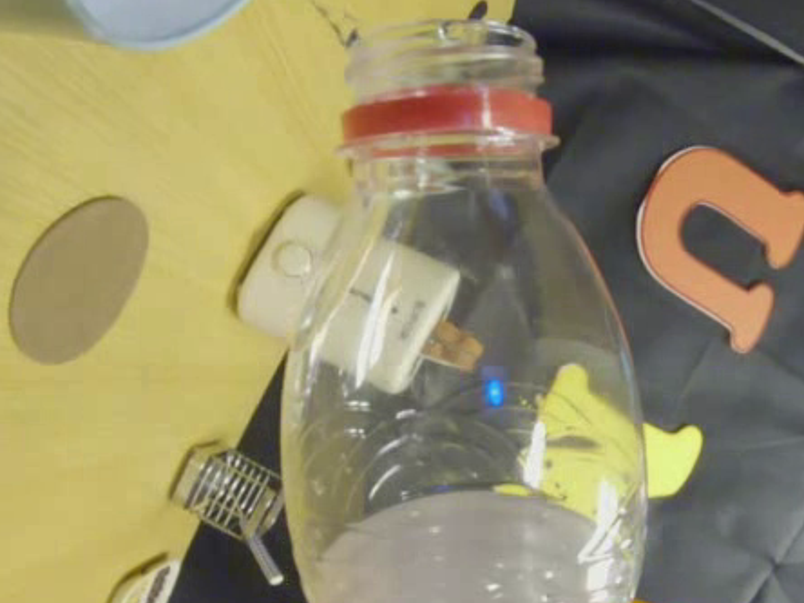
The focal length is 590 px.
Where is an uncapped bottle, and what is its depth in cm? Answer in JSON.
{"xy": [464, 424], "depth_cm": 8.3}
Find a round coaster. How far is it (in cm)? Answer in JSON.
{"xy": [78, 277], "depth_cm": 25.4}
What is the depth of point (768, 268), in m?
0.942
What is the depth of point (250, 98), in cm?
31.5
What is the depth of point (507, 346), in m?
0.083
